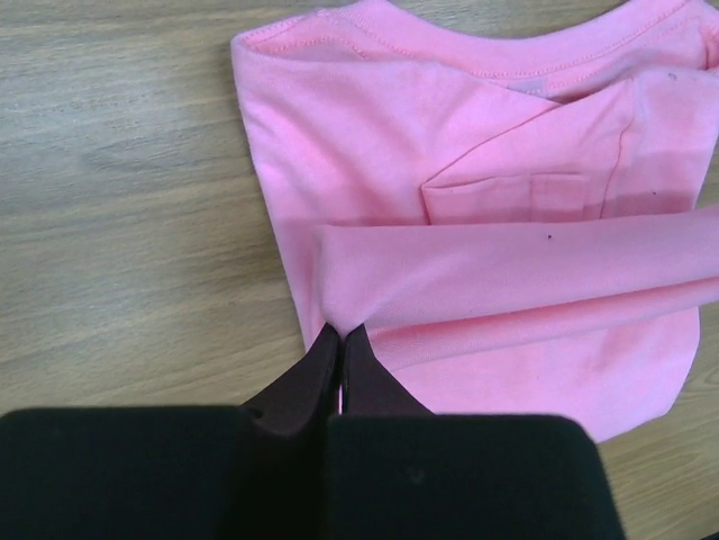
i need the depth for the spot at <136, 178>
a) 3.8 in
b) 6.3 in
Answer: b) 6.3 in
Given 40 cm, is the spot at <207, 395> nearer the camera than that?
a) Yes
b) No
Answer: a) Yes
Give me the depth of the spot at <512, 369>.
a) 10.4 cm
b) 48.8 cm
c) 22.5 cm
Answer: c) 22.5 cm
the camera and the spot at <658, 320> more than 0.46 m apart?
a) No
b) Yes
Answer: a) No
